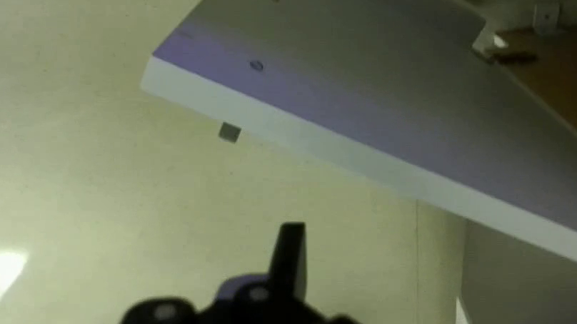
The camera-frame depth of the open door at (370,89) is 42.0 cm.
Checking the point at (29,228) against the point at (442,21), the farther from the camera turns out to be the point at (29,228).
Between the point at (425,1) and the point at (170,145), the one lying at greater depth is the point at (170,145).
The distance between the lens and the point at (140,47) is 116.5 cm.
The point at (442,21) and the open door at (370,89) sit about 72.7 cm from each other.
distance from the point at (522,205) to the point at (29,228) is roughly 133.3 cm
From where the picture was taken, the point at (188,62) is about 30.0 cm away.
